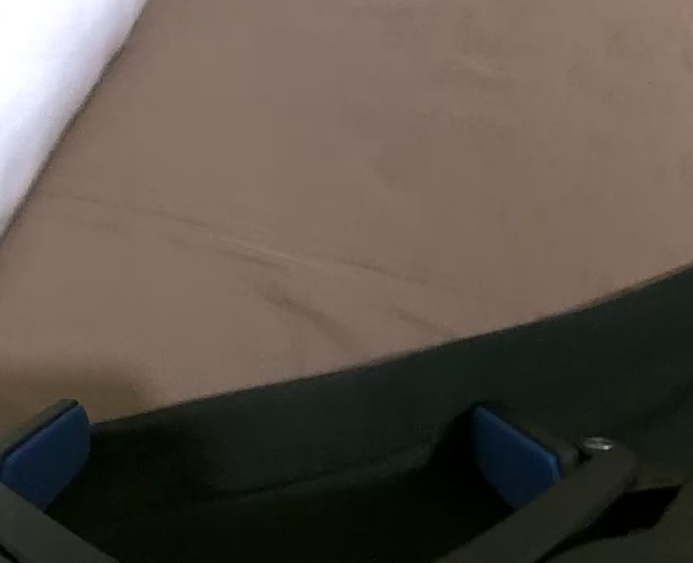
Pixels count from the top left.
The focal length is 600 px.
Of the surface at x=159, y=50 and the surface at x=20, y=541, the one with the larger depth is the surface at x=159, y=50.
Ranking the surface at x=8, y=382 and the surface at x=428, y=122 by depth, the farther comes out as the surface at x=428, y=122.
Comparing the surface at x=86, y=106 and the surface at x=49, y=555, the smaller distance from the camera belongs to the surface at x=49, y=555.
The camera sees the surface at x=133, y=359 at a depth of 21.3cm.
The distance from the surface at x=20, y=541 to the surface at x=49, y=555 is 0.5cm.
